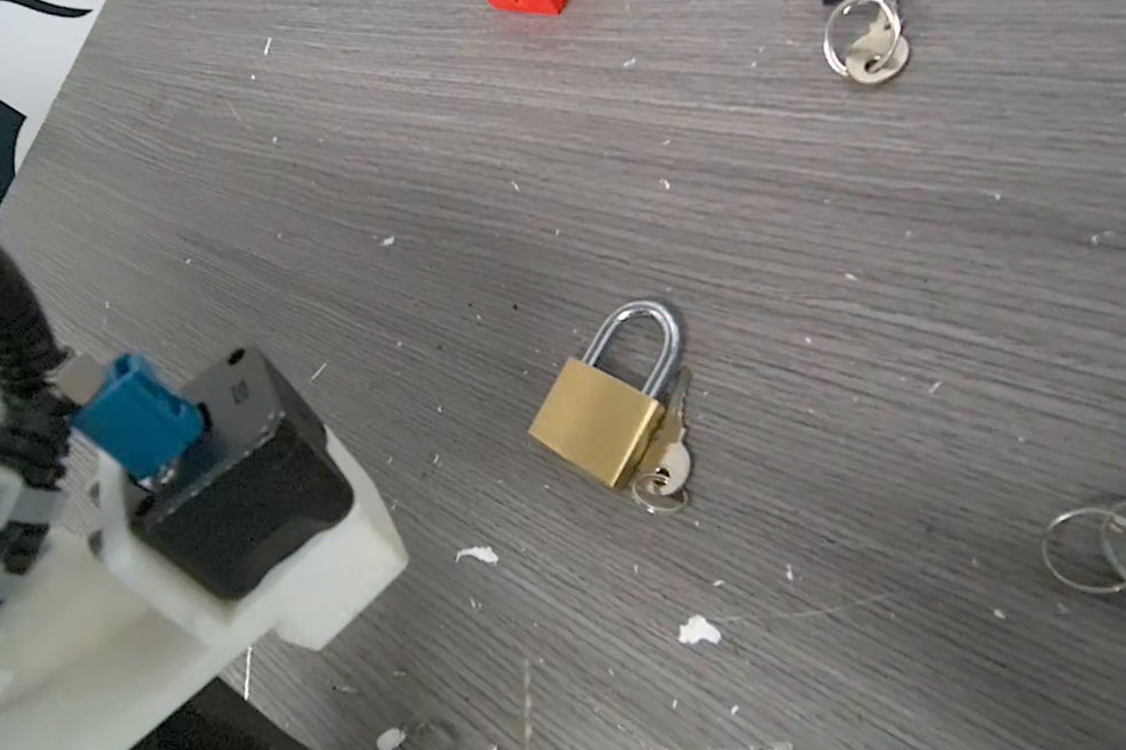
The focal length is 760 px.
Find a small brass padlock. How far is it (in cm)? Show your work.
Pixel: (594, 421)
Edge pixels: (574, 464), (662, 303)
Size in the image = √((662 − 574)² + (464 − 303)²) = 183 px
True size ≈ 5.3 cm
Distance from the camera = focal length × true size ÷ size in the image = 760 × 5.3 ÷ 183 = 22.0 cm
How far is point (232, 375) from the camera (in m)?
0.140
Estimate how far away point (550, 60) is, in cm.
29.5
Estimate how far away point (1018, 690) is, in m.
0.162
